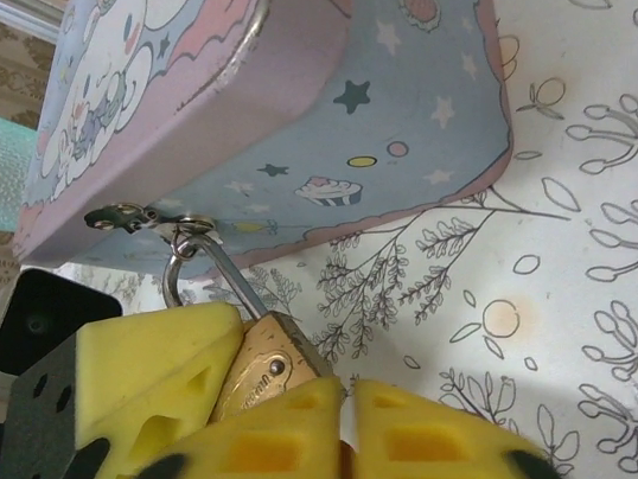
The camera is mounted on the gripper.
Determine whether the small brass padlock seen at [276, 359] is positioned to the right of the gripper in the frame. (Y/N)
N
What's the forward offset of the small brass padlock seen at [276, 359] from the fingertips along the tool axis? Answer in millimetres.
8
